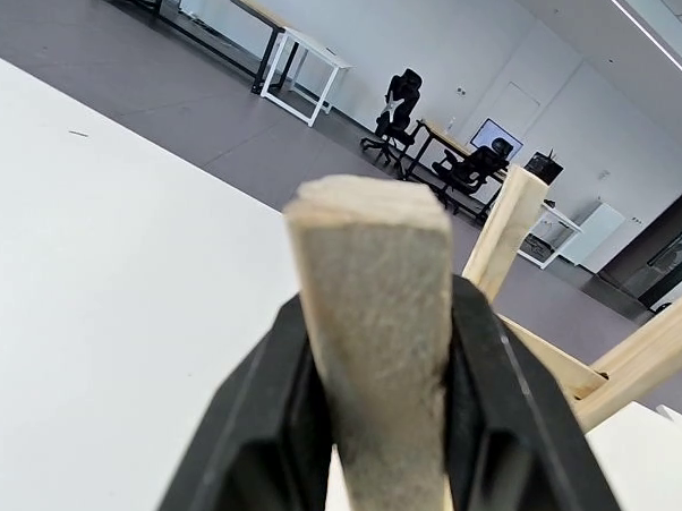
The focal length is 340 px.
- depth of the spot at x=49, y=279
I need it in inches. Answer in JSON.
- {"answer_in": 10.4}
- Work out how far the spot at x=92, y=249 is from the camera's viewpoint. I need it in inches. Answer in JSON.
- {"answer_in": 11.9}
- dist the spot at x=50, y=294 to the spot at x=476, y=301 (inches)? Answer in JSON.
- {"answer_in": 11.7}
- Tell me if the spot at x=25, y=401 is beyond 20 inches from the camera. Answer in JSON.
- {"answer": false}
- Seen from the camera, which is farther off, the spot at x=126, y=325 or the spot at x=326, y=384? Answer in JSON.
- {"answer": "spot at x=126, y=325"}
